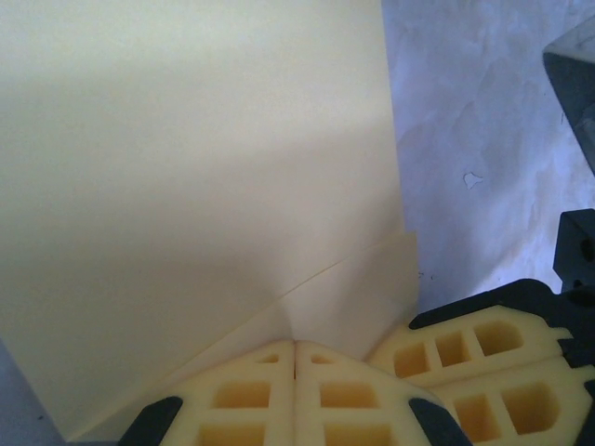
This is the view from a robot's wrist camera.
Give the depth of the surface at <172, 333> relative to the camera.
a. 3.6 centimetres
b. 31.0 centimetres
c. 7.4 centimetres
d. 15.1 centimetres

c. 7.4 centimetres

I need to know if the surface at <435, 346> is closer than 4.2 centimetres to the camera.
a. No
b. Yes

a. No

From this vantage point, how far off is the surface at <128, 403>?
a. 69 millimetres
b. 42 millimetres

a. 69 millimetres

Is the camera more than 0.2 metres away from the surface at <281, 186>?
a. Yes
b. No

b. No

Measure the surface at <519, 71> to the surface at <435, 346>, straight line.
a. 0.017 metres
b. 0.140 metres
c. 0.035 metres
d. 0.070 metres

b. 0.140 metres

